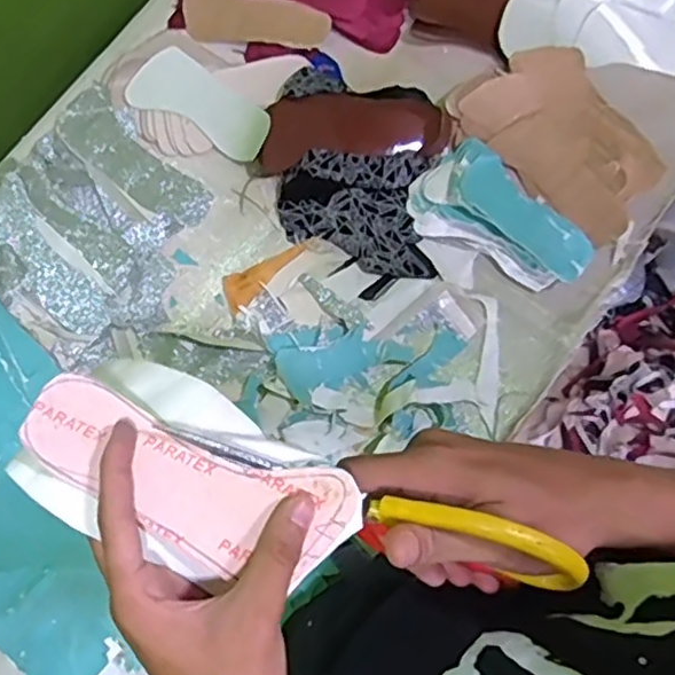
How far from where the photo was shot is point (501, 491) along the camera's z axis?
34.4 cm

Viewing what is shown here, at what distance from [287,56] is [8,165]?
0.329 metres

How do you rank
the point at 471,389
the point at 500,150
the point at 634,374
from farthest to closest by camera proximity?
1. the point at 634,374
2. the point at 500,150
3. the point at 471,389

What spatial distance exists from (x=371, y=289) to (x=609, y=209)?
0.268 m

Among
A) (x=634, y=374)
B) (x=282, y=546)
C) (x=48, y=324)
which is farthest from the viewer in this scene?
(x=634, y=374)

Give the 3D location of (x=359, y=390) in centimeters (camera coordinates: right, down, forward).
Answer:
(1.9, 5.6, 73.1)

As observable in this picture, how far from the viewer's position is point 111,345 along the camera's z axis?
69.2 centimetres

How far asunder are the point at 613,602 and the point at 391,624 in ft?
0.373

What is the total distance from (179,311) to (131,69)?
0.273 m

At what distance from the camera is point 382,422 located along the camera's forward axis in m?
0.719

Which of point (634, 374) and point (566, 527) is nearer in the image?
point (566, 527)

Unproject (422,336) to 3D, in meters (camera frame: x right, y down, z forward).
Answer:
(0.084, 0.001, 0.762)

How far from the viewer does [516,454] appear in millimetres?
361

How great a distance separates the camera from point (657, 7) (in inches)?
34.53

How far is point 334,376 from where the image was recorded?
72.2cm

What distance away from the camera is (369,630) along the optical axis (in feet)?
1.315

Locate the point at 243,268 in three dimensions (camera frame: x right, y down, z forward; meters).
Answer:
(-0.102, -0.071, 0.749)

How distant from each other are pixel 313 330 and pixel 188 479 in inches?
16.09

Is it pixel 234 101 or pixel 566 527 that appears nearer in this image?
pixel 566 527

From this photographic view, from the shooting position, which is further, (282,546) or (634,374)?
(634,374)

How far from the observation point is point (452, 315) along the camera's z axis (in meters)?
0.772

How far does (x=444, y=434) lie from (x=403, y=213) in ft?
1.487

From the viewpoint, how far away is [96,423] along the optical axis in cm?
33.4
